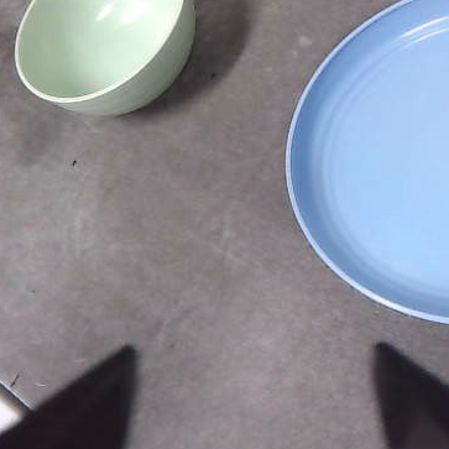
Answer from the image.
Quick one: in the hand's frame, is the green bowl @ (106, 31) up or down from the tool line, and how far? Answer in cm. It's 5.7 cm up in the gripper's frame.
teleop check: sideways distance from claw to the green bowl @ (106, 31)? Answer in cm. 11.5 cm to the left, roughly.
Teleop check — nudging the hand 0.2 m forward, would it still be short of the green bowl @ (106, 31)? Yep
